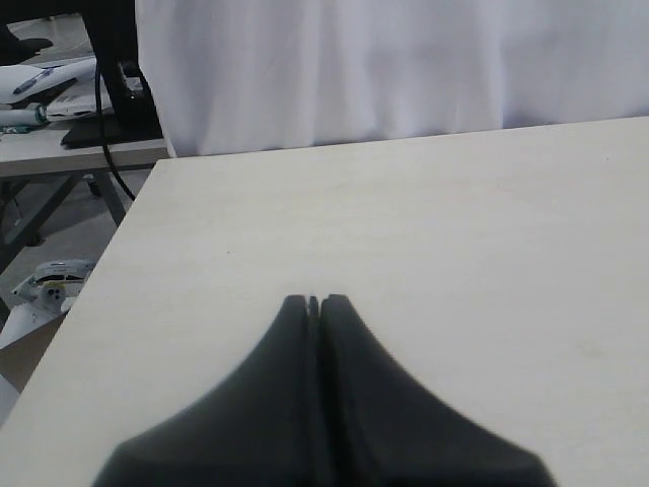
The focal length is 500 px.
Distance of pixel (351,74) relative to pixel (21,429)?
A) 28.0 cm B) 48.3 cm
B) 48.3 cm

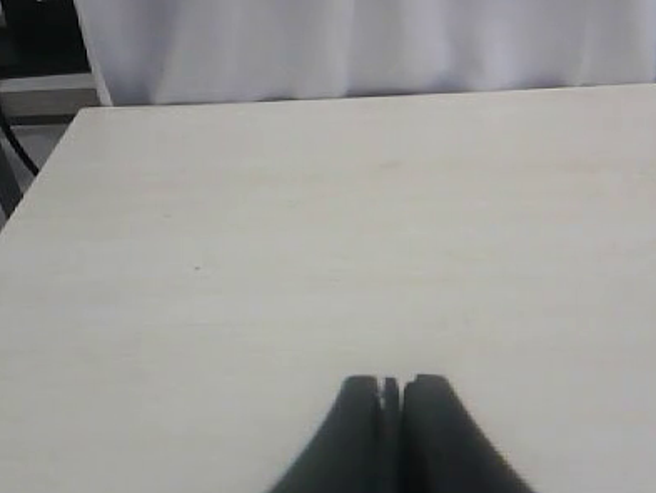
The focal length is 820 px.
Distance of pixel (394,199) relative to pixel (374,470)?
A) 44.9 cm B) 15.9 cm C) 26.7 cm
A) 44.9 cm

